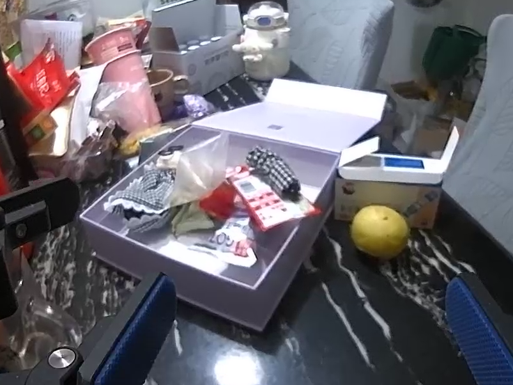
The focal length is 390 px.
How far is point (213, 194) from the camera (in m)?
0.405
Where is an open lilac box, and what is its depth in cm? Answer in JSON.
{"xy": [216, 295], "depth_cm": 31.9}
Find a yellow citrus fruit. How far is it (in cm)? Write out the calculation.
Location: (378, 231)
Edges: (352, 218), (406, 245)
Span in the image = sqrt((406 - 352)**2 + (245 - 218)**2) = 60 px
True span ~ 6.0 cm
Depth = focal length * true span / span in the image = 390 * 6.0 / 60 = 39.0 cm
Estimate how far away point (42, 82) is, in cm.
52.6
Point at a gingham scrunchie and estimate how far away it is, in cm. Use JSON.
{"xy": [271, 168], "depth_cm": 40.2}
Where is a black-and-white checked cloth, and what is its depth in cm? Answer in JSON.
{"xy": [144, 193], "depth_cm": 41.0}
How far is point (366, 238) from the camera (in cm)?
37.8
